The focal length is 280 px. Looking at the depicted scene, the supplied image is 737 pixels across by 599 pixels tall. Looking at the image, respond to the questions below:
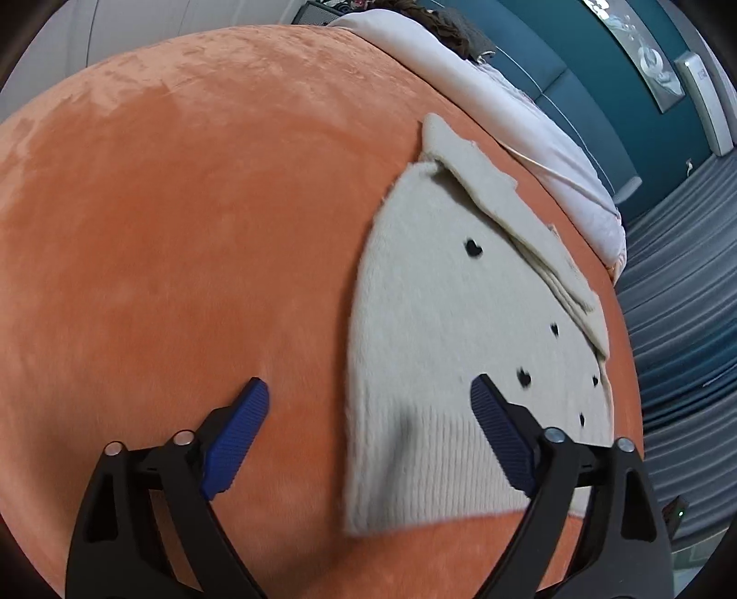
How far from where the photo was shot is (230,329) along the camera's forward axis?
0.115 m

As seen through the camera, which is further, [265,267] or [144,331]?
[265,267]

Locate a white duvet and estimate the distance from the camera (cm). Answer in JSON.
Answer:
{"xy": [507, 111], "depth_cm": 65.1}

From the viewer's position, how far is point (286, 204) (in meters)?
0.163

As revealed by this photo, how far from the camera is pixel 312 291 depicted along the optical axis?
147 mm

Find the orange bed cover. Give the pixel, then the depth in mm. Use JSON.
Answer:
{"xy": [184, 231], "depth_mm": 119}

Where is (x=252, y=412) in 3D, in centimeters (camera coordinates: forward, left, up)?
(9.3, 4.3, -4.1)

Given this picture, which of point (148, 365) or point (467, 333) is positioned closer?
point (148, 365)

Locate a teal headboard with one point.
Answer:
[599,69]

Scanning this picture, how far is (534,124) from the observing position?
69.1 centimetres

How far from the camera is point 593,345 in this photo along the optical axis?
0.379 m

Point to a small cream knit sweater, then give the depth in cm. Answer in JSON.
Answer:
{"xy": [442, 332], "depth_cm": 17.7}

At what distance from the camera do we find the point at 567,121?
1145mm

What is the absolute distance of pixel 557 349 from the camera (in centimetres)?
27.9

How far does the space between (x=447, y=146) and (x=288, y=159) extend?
239mm

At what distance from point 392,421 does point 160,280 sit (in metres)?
0.127

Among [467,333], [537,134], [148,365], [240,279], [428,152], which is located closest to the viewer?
[148,365]

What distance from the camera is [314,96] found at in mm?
244

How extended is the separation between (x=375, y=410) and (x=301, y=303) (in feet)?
0.209

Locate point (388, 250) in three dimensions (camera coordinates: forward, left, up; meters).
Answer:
(0.176, -0.013, 0.031)

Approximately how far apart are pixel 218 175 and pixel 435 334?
0.166m
